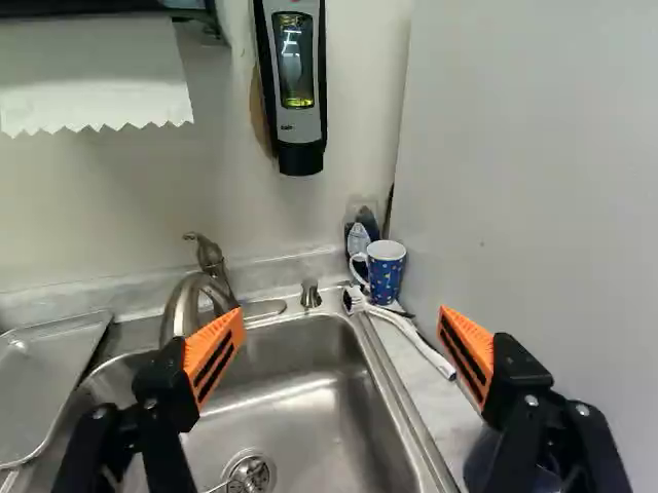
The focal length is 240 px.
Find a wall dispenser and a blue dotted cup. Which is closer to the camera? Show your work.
Wall dispenser: pixel (291, 30), depth ≈ 34.9 cm
Blue dotted cup: pixel (385, 257), depth ≈ 53.4 cm
Compare the depths: 34.9 < 53.4
Closer to the camera: wall dispenser
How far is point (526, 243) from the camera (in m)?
0.277
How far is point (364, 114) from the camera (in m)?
0.523
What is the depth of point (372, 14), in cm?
42.9
